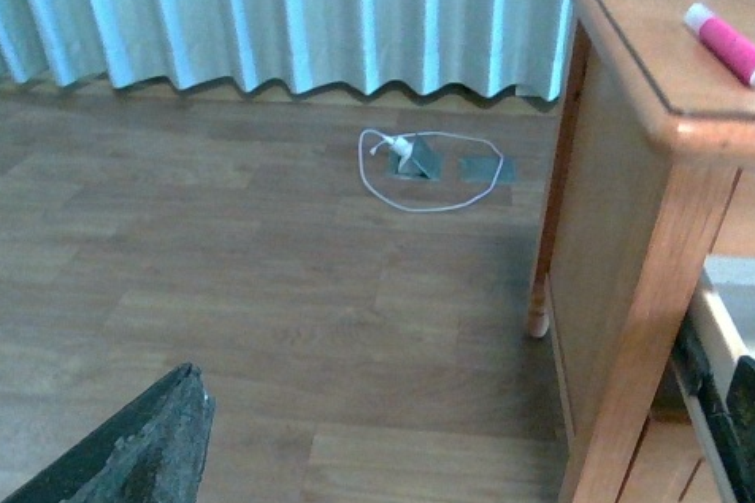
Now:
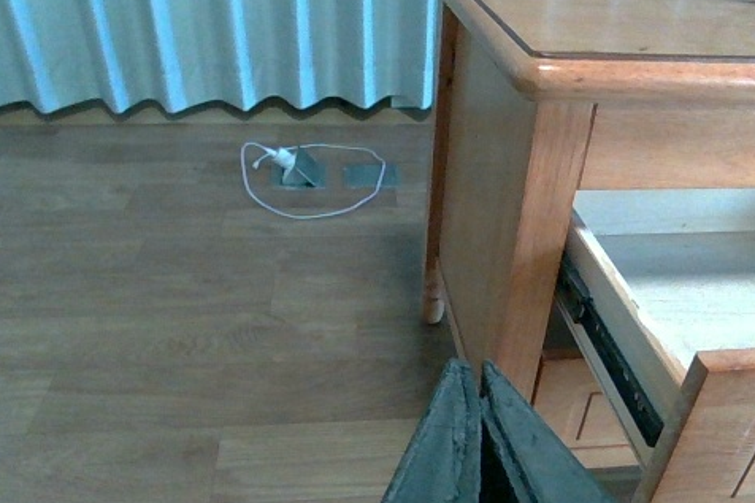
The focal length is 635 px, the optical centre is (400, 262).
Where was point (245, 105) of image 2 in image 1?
[367, 88]
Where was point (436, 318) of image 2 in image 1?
[540, 332]
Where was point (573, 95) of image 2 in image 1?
[715, 159]
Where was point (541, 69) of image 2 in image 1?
[680, 130]
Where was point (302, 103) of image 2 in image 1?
[423, 89]
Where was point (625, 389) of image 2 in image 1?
[740, 488]
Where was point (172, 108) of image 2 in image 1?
[296, 89]
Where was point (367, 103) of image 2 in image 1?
[490, 92]
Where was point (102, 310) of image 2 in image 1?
[217, 289]
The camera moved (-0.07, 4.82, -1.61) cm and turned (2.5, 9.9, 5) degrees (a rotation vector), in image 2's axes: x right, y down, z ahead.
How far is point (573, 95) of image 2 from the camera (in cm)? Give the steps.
Match in image 1: (715, 159)
Lens distortion: small
With the camera's turn undone = (715, 159) rotated by (-2.5, -9.9, -5) degrees = (578, 172)
Shift in y = 172 − 95 = 77 px
Pixels from centre = 172 − 262 = -90 px
Depth = (focal length × move down − pixels from centre × move ahead) / shift = (635 × 4.82 − (-90) × (-1.61)) / 77 = (3060.7 − 144.9) / 77 = 2915.8 / 77 = 37.9 cm
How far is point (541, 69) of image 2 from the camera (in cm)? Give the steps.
Match in image 1: (680, 130)
Lens distortion: small
With the camera's turn undone = (680, 130) rotated by (-2.5, -9.9, -5) degrees = (545, 148)
Shift in y = 148 − 69 = 79 px
Pixels from centre = 148 − 262 = -114 px
Depth = (focal length × move down − pixels from centre × move ahead) / shift = (635 × 4.82 − (-114) × (-1.61)) / 79 = (3060.7 − 183.54) / 79 = 2877.16 / 79 = 36.4 cm
